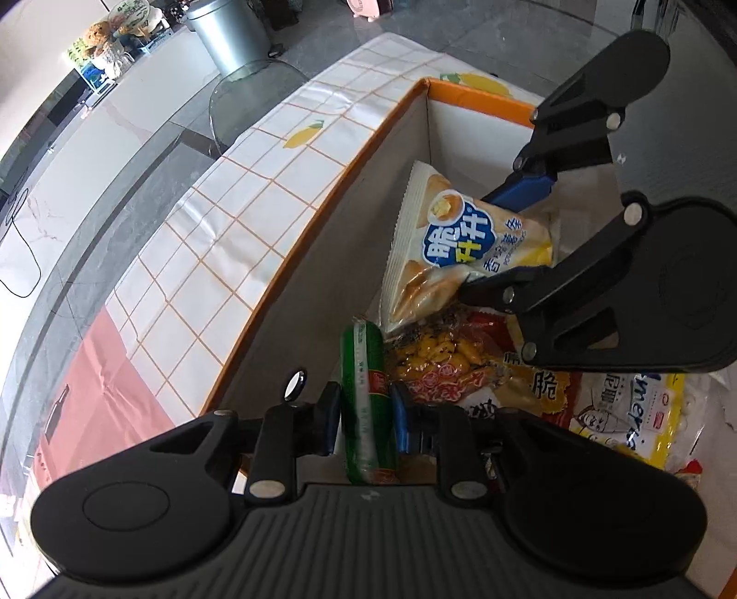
Which lies at the greater depth: the spot at pixel [82, 229] or the spot at pixel [623, 264]? -> spot at pixel [82, 229]
Identify whichever of the spot at pixel [372, 150] and the spot at pixel [560, 132] lies farther from the camera. -> spot at pixel [372, 150]
How far does the spot at pixel [648, 278] lie from the point of view of this shot? Report lengths in cm. -> 6.7
How much distance separates the camera from the spot at pixel [635, 127]? Report lengths in cm. -> 7.2
How far away does the spot at pixel [127, 361] sit from the point where this was shot? Report lengths in cm. -> 27.1
